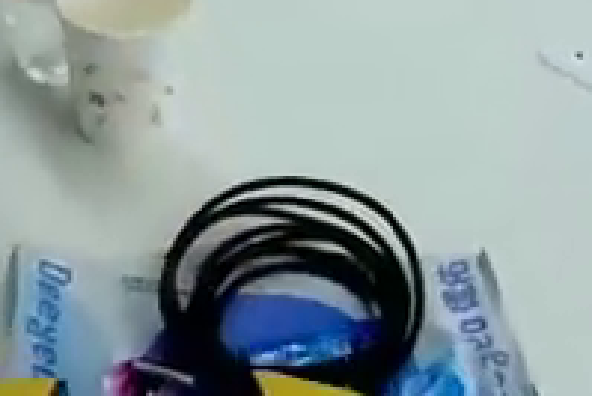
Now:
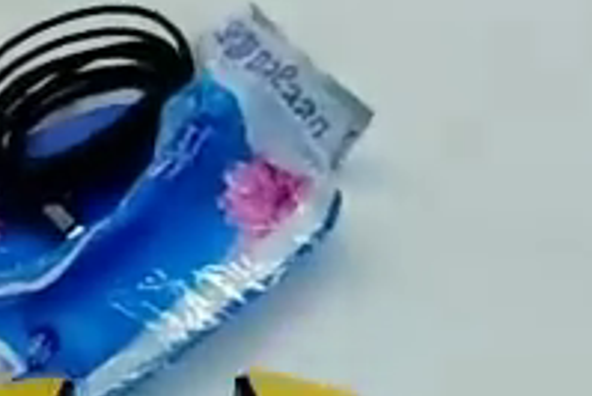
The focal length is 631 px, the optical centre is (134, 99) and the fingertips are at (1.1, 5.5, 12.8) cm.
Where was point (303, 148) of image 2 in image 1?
out of view
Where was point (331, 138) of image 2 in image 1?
out of view
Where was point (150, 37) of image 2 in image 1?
[386, 249]
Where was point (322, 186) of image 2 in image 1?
out of view
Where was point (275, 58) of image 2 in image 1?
[489, 332]
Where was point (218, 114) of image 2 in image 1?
out of view
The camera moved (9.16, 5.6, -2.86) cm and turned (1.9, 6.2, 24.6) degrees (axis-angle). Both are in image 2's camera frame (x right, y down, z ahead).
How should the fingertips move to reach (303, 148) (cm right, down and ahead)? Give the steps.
In image 1: out of view, so can't triangulate
Depth ≈ 20.8 cm
Right of the camera ≈ 5.7 cm
Down from the camera ≈ 1.7 cm
From the fingertips = (right, down, depth) − fingertips = (5.7, 1.7, 20.8) − (1.1, 5.5, 12.8) = (4.6, -3.8, 8.0) cm
If I closed now, would that point be between the fingertips? no
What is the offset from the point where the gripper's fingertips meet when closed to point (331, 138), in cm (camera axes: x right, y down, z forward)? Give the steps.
In image 1: out of view, so can't triangulate
Depth ≈ 22.3 cm
Right of the camera ≈ 7.2 cm
Down from the camera ≈ 1.4 cm
From the fingertips = (right, down, depth) − fingertips = (7.2, 1.4, 22.3) − (1.1, 5.5, 12.8) = (6.1, -4.1, 9.5) cm
If I closed now, would that point be between the fingertips? no
